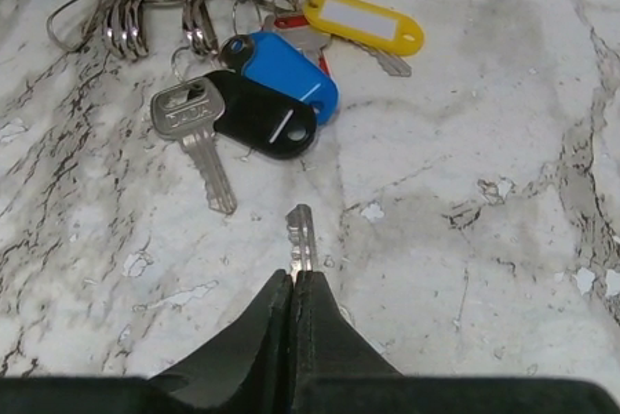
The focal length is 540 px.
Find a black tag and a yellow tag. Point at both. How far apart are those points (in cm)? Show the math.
Black tag: pixel (267, 120), depth ≈ 17.7 cm
Yellow tag: pixel (335, 13), depth ≈ 20.8 cm
Difference in the image plane ≈ 5.2 cm
Depth difference = 20.8 − 17.7 = 3.1 cm
Straight-line distance = √(difference in the image plane² + depth difference²) = √(5.2² + 3.1²) = 6.1 cm
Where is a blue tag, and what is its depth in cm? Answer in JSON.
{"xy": [265, 58], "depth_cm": 19.0}
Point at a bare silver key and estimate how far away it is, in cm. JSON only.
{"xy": [185, 112], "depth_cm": 18.5}
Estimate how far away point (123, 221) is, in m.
0.164
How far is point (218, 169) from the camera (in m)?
0.175
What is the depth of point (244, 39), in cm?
19.5
